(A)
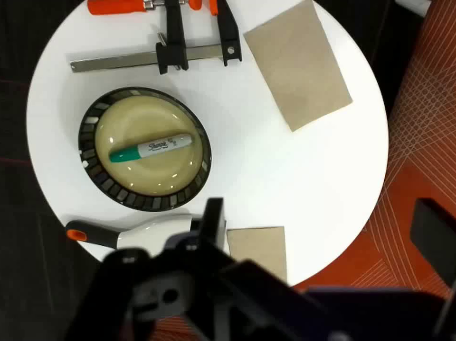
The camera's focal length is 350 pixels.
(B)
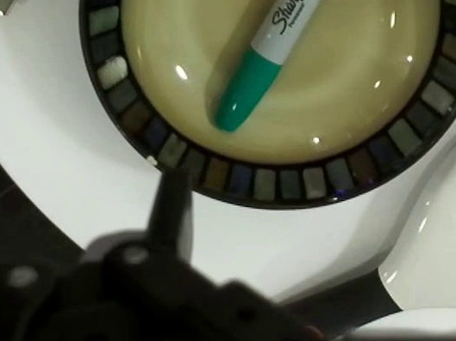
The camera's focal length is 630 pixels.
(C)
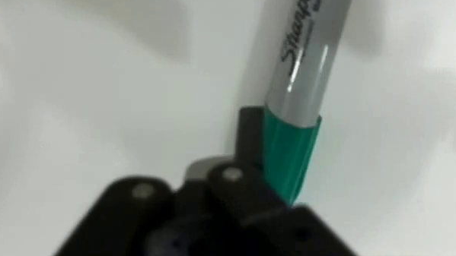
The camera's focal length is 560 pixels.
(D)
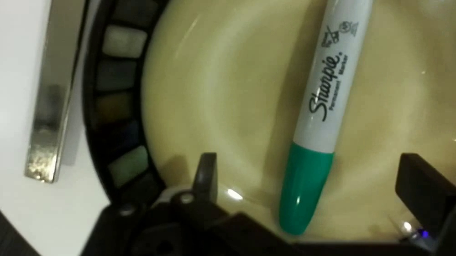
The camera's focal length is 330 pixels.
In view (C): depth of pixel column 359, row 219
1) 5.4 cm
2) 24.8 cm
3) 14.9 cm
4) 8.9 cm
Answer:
2) 24.8 cm
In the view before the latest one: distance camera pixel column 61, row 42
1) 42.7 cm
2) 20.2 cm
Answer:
2) 20.2 cm
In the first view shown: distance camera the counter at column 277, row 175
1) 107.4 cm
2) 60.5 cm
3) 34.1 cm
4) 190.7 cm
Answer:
2) 60.5 cm
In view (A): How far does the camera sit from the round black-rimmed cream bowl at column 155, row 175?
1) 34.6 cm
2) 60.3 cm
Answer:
2) 60.3 cm
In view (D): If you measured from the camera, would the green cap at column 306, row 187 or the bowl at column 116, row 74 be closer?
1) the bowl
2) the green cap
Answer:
1) the bowl
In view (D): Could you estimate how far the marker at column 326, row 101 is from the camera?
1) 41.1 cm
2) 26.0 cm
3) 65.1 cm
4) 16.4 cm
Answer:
4) 16.4 cm
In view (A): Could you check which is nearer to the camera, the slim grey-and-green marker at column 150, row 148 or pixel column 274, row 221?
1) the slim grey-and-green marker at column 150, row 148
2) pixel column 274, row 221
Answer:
1) the slim grey-and-green marker at column 150, row 148
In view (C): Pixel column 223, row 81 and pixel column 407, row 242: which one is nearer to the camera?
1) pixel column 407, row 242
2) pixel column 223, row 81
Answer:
2) pixel column 223, row 81
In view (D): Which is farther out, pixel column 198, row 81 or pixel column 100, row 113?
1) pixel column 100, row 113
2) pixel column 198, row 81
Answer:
2) pixel column 198, row 81
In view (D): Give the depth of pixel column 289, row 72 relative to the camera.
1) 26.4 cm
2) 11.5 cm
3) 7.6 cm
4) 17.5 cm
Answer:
4) 17.5 cm
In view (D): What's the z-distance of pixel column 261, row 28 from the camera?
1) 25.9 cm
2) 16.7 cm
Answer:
2) 16.7 cm
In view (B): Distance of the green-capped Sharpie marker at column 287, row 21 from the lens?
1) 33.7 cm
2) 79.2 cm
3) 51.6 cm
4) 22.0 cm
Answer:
1) 33.7 cm
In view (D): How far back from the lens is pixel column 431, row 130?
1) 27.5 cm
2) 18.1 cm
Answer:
2) 18.1 cm
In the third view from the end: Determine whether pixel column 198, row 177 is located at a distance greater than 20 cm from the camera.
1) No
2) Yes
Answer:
2) Yes
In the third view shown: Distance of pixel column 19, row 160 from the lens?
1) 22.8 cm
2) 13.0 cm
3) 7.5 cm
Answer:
1) 22.8 cm
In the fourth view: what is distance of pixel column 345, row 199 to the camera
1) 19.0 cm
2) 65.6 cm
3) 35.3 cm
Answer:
1) 19.0 cm
